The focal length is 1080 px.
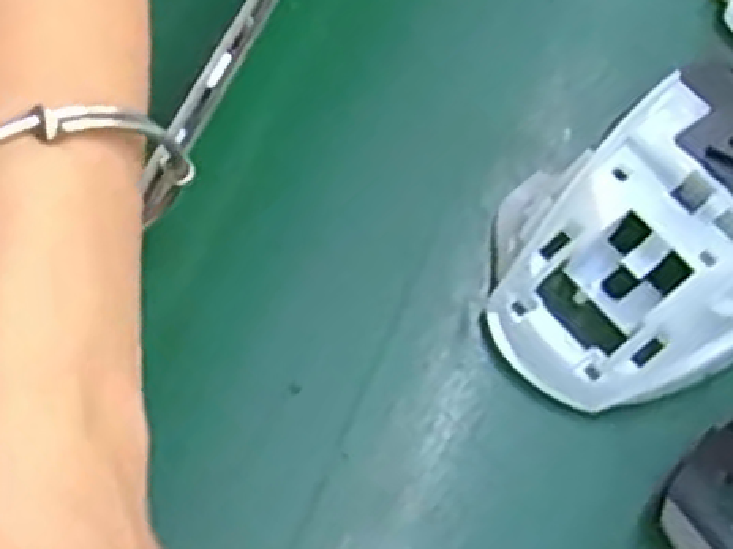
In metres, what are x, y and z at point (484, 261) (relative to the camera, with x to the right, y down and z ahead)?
(0.030, -0.004, 0.288)

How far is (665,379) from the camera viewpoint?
0.870 ft

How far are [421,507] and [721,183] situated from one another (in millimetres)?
105

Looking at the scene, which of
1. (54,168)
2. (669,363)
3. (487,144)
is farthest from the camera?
(487,144)

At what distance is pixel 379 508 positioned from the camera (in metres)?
0.259

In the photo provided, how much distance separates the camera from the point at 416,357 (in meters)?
0.277

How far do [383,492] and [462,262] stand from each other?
65 mm

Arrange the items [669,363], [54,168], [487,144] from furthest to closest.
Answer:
[487,144]
[669,363]
[54,168]

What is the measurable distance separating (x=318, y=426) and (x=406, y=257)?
0.052 meters

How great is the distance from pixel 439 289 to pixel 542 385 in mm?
36

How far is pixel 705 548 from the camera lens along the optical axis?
0.245 metres

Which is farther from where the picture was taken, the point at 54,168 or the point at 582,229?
the point at 582,229

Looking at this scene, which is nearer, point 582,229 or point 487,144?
point 582,229

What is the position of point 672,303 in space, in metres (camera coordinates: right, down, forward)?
(0.071, 0.007, 0.263)

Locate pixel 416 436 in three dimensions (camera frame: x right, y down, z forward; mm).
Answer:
(12, 39, 270)

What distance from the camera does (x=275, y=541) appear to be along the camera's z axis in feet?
0.827

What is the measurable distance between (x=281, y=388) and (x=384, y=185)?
0.069m

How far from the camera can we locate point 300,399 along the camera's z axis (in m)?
0.267

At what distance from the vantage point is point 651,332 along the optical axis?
10.45 inches

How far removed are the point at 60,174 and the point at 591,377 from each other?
0.448 ft

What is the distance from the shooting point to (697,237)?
10.43 inches

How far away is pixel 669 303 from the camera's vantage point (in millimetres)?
263

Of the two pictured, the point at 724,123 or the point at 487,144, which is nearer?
the point at 724,123
